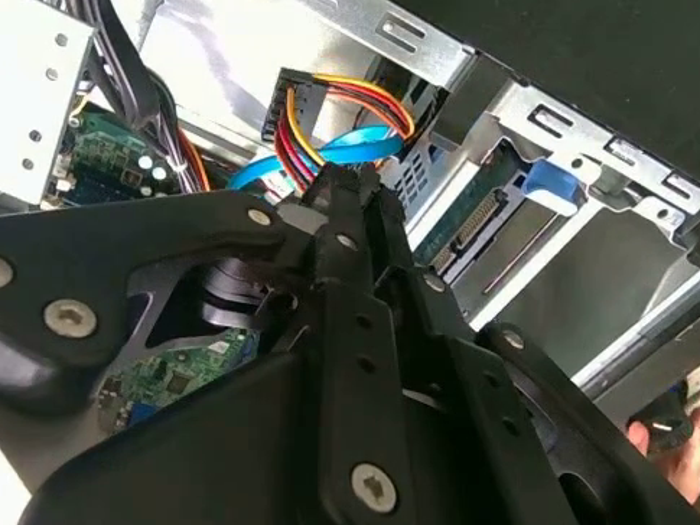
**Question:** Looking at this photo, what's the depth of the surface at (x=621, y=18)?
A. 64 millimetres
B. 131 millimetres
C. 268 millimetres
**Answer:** B

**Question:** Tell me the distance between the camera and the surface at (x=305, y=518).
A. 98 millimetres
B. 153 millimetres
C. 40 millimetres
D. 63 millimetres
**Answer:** D

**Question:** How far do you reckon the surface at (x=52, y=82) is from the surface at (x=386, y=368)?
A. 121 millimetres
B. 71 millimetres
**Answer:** A

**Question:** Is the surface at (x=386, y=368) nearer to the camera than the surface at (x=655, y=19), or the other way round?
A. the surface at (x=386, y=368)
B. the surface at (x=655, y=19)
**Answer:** A

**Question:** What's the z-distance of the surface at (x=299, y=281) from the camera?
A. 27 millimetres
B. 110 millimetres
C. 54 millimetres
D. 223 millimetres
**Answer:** B

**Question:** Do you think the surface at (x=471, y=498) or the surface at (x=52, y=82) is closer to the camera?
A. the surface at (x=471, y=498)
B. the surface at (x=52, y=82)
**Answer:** A

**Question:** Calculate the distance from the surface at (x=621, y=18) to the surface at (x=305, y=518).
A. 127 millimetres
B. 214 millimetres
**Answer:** A

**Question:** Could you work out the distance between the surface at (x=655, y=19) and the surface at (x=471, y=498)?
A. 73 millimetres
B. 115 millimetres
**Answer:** B

